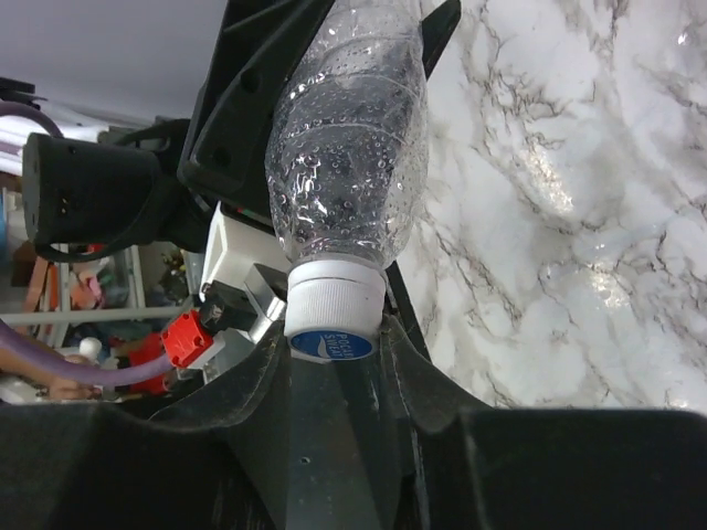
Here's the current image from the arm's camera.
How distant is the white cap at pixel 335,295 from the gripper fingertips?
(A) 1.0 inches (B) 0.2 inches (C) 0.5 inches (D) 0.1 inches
A
